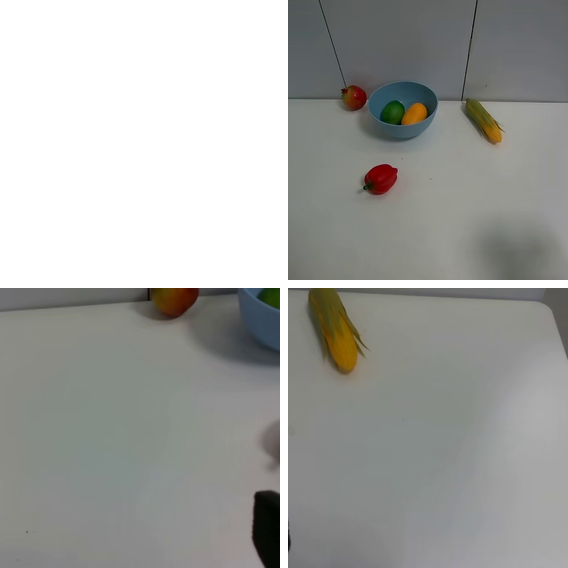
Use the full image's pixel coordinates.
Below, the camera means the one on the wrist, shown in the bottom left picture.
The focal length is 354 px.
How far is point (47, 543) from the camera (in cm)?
34.9
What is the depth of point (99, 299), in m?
0.629
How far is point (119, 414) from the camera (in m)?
0.454
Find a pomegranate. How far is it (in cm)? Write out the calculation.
Position in the image: (175, 299)
Endpoints: (154, 303), (194, 303)
Apparent size = 194 − 154 = 40 px
Real size ≈ 6.3 cm
Depth = focal length × real size / apparent size = 354 × 6.3 / 40 = 55.8 cm
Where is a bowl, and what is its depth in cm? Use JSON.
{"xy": [273, 320], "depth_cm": 45.5}
